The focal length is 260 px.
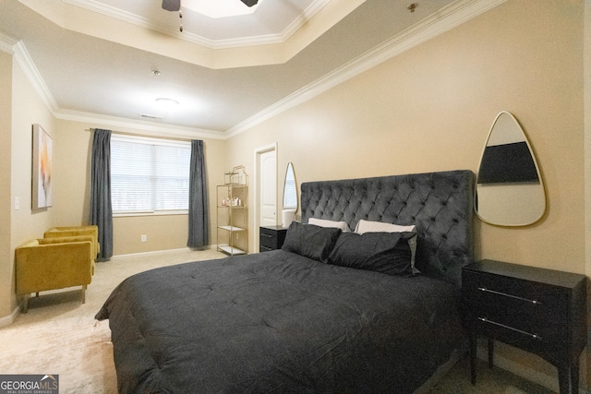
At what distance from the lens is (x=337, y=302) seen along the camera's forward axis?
1.41 m

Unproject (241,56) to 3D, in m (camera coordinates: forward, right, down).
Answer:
(2.94, -0.62, -1.61)

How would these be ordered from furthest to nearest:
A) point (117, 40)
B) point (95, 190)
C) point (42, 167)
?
1. point (95, 190)
2. point (42, 167)
3. point (117, 40)

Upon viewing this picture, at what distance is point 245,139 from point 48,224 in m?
3.46

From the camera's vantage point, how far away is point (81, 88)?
350 centimetres

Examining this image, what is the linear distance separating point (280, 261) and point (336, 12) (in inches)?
87.5

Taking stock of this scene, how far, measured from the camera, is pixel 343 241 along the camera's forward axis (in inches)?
90.4

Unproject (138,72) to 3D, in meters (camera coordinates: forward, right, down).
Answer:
(3.04, -1.86, -1.48)

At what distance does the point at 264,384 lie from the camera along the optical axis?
2.83 ft

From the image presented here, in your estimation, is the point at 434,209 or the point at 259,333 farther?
the point at 434,209

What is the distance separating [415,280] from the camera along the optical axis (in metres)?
1.77

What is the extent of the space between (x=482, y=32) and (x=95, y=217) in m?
5.82

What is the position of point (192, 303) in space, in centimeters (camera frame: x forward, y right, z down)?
(139, -56, 57)

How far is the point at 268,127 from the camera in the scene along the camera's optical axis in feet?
14.6

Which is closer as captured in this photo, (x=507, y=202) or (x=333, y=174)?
(x=507, y=202)

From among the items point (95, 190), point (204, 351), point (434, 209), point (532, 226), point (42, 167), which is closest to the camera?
point (204, 351)

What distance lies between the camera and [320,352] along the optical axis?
1026 millimetres

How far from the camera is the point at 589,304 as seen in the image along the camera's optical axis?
147cm

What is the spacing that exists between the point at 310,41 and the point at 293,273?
214 centimetres

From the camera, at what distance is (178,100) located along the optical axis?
393cm

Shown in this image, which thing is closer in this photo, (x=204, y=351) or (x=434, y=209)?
(x=204, y=351)

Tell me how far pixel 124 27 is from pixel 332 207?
2.78 meters

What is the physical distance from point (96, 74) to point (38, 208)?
71.8 inches
